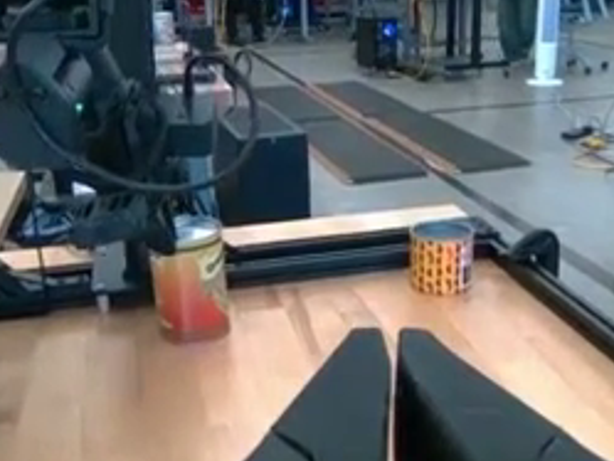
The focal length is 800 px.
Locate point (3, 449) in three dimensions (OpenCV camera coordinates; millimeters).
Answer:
(-222, 160, 577)

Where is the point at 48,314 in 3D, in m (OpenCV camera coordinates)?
(-0.260, 0.084, 0.799)

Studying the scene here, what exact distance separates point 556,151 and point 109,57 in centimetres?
435.8

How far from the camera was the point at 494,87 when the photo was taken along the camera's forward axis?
546.8 centimetres

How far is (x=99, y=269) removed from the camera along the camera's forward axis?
2.712 feet

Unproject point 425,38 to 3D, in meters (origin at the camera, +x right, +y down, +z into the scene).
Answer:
(0.826, -1.345, 5.616)

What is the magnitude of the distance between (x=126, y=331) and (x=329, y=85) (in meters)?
4.810

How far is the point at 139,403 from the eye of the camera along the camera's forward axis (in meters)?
0.634

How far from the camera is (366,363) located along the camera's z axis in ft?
0.313

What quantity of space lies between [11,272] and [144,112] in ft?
1.014

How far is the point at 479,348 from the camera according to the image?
0.696 metres

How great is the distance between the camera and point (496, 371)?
0.657m

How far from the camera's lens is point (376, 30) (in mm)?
5514

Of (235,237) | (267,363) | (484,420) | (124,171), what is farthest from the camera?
(235,237)

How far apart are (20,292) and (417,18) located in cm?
498.1

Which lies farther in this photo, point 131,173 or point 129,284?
point 129,284

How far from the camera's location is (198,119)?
25.41 inches

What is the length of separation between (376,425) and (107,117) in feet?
1.796

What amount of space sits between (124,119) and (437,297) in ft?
1.203

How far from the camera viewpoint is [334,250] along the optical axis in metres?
0.901

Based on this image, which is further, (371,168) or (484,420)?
(371,168)

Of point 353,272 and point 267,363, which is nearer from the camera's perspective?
point 267,363

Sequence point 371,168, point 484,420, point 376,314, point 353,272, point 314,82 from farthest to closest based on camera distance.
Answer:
point 314,82 > point 371,168 > point 353,272 > point 376,314 > point 484,420
